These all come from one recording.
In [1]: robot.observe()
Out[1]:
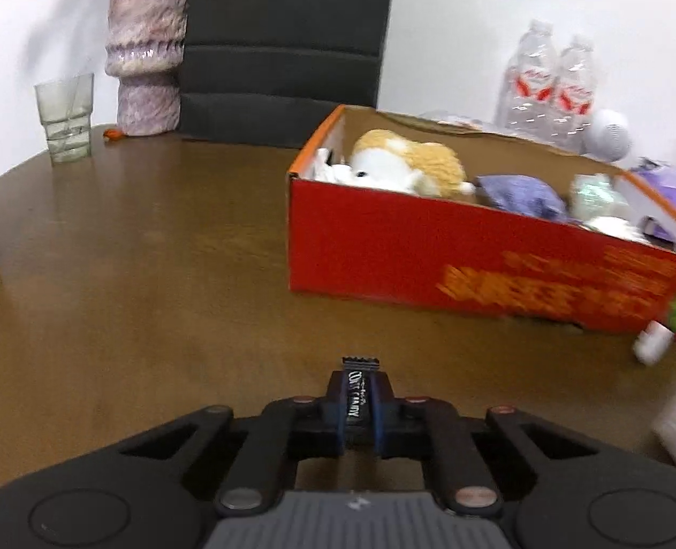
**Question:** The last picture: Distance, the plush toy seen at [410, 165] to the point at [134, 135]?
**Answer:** 411 mm

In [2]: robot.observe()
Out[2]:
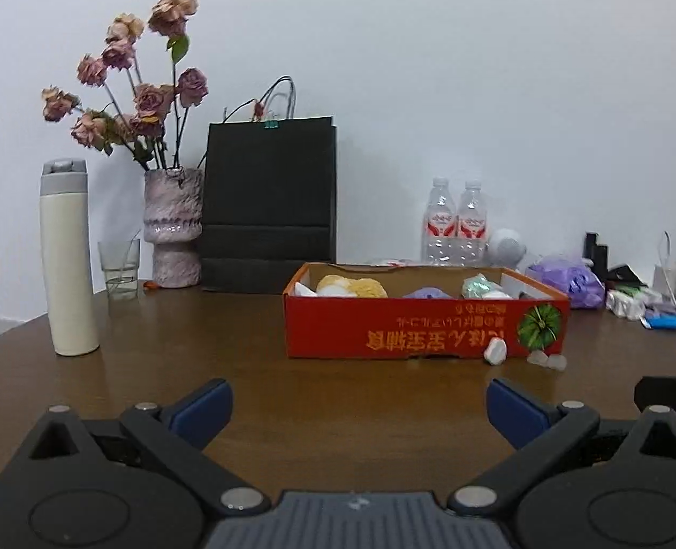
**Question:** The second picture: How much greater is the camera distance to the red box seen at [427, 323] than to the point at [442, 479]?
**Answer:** 189 mm

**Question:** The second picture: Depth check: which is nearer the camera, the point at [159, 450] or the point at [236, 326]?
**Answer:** the point at [159, 450]

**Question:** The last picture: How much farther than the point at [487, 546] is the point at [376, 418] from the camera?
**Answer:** 262 mm

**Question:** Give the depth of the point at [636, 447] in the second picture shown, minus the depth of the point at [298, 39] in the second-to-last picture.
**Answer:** -349 mm

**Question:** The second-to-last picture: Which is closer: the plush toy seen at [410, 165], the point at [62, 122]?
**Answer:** the plush toy seen at [410, 165]

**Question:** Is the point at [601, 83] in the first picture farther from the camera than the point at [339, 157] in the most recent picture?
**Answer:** no

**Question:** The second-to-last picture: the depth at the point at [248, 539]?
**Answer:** 48 mm

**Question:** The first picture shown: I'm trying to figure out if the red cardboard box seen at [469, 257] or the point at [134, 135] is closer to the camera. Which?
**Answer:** the red cardboard box seen at [469, 257]

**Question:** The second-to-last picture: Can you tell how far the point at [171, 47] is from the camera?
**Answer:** 441 mm

